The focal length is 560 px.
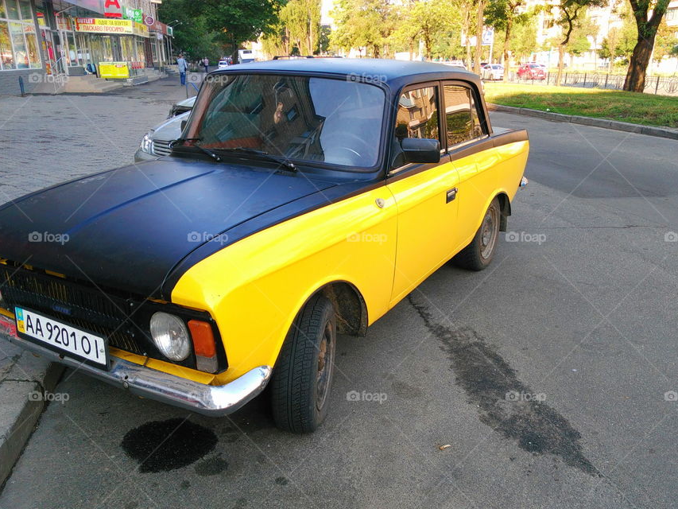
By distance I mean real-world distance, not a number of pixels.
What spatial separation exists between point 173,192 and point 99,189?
1.45 feet

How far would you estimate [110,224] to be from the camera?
251 centimetres

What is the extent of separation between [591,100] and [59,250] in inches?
807

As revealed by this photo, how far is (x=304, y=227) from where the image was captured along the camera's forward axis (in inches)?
101

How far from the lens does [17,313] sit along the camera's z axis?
2648 millimetres

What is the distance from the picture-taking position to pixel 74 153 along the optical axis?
9.75 metres

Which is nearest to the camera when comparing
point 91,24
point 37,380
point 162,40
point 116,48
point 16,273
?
point 16,273

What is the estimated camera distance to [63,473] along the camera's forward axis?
2550mm

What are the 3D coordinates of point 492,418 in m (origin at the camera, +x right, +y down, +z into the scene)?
(0.83, 0.89, 2.99)

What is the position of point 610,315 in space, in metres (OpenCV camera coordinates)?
(2.10, 0.47, 4.25)

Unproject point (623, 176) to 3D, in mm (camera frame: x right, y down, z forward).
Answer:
(4669, -1271, 9015)

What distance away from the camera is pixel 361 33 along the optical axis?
69.2m

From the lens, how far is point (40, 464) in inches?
103

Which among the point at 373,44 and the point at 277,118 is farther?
the point at 373,44

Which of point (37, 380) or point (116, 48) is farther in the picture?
point (116, 48)

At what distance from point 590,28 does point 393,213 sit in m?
78.9

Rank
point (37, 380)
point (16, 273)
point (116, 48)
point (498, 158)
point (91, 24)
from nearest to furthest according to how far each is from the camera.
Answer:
point (16, 273), point (37, 380), point (498, 158), point (91, 24), point (116, 48)

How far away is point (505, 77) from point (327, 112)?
44675 millimetres

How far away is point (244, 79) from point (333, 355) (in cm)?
192

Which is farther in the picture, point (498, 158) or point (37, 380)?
point (498, 158)

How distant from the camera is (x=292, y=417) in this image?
2662 millimetres

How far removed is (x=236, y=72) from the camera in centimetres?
374

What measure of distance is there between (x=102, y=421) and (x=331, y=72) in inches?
93.2
